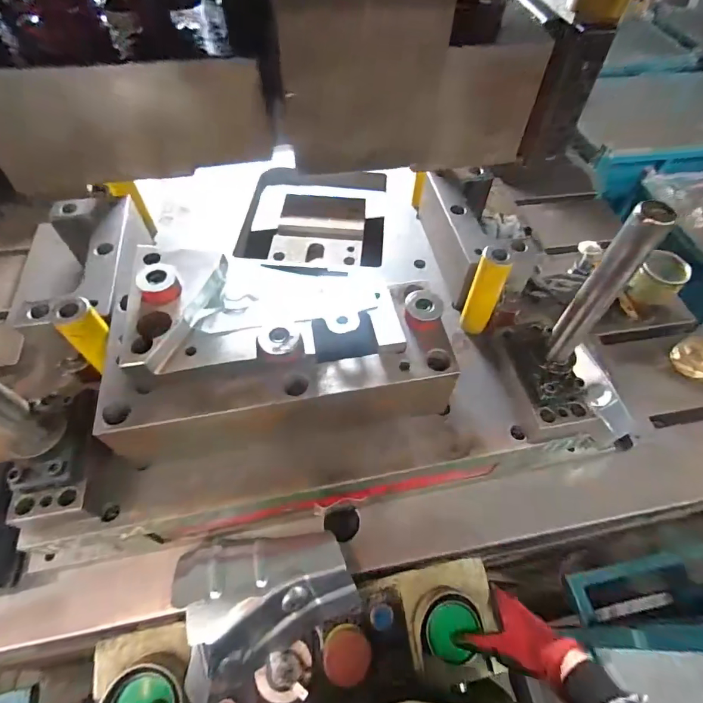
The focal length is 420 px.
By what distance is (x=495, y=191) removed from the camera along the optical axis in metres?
0.976

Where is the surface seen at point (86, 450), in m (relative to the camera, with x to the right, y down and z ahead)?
(-0.290, 0.108, 0.482)

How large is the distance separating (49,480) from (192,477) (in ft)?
0.449

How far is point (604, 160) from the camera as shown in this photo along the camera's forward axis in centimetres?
183.4

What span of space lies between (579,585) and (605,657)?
0.133 m

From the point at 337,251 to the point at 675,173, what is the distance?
83.98 inches

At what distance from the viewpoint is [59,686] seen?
0.879 m

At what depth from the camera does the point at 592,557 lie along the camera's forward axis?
138.0 cm

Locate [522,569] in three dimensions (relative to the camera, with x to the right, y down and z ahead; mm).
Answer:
(615, 778, 1512)

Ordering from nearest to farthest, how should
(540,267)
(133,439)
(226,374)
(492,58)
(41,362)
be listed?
(492,58), (226,374), (133,439), (41,362), (540,267)

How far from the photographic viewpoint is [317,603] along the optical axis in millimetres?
525

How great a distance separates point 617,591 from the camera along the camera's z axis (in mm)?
1305

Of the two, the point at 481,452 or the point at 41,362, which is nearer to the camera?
the point at 481,452

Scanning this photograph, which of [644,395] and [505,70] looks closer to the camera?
[505,70]

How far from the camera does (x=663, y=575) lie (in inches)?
51.78

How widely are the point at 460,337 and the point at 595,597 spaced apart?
4.027ft

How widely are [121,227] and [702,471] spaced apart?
99.8 cm

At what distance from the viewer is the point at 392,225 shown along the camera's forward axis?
0.742m

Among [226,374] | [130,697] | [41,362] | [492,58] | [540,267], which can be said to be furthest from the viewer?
[540,267]

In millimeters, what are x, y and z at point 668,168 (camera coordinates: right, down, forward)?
(1558, -903, 1974)

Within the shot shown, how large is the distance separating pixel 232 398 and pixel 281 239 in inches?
17.83

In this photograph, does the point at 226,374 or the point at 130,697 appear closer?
the point at 226,374

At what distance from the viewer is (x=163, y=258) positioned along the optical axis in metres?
0.487
